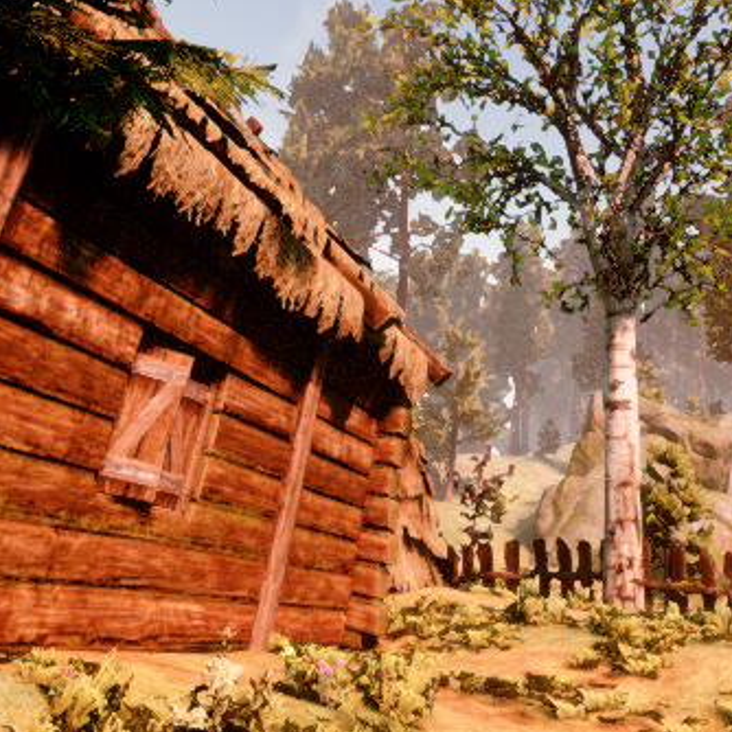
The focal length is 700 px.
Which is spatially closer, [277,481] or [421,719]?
[421,719]

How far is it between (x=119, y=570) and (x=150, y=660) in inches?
24.9

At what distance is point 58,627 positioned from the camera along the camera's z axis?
4.84 metres

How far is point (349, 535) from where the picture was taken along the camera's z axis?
847 cm

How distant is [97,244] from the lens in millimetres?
4840

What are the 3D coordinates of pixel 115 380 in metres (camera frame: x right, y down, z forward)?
(-1.82, 0.07, 5.08)

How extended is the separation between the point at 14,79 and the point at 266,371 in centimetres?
343

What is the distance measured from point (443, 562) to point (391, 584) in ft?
6.32

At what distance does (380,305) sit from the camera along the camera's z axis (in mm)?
7474

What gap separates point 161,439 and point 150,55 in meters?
4.11

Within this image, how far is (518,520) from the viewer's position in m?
58.9

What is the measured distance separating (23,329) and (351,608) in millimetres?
5408

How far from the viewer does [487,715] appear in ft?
19.1

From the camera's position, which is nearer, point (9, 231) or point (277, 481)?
point (9, 231)

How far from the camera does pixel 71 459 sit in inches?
189

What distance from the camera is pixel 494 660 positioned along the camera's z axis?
7.74 metres

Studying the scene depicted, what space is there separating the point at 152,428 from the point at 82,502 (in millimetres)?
754

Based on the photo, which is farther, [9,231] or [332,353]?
[332,353]

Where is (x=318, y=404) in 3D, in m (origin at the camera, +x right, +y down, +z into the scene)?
(-0.53, 0.36, 7.69)

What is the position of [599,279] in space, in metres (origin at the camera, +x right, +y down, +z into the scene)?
(4.62, -1.81, 14.00)

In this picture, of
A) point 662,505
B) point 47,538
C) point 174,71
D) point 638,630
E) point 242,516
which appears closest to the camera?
point 174,71

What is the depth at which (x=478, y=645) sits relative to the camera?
8140mm

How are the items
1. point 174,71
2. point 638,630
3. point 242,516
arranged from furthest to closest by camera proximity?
point 638,630, point 242,516, point 174,71
